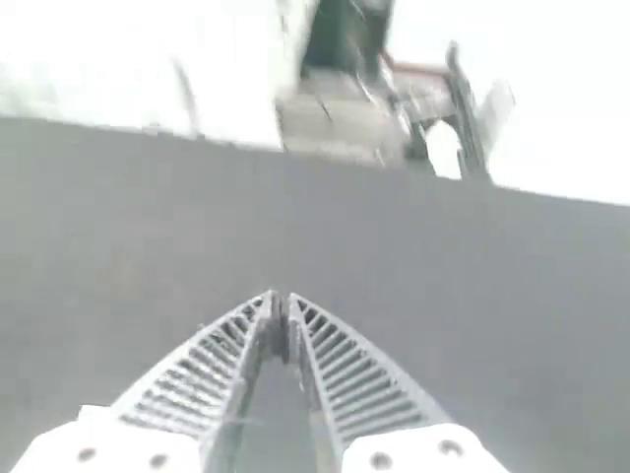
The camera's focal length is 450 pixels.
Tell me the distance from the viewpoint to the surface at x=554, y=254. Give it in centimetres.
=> 46cm
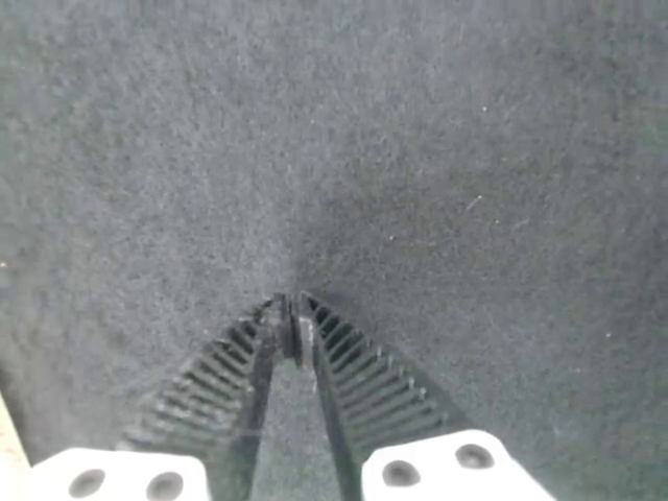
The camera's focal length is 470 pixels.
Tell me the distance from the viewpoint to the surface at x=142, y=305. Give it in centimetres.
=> 13cm
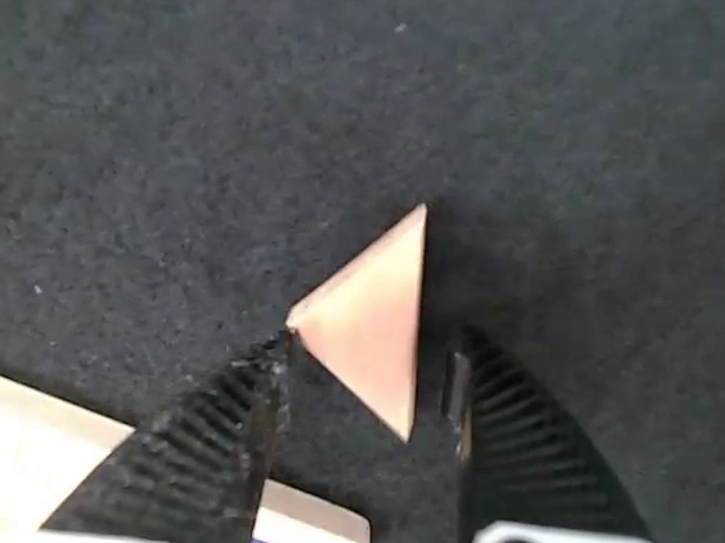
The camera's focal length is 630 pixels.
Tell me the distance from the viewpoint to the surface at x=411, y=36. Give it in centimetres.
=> 10cm
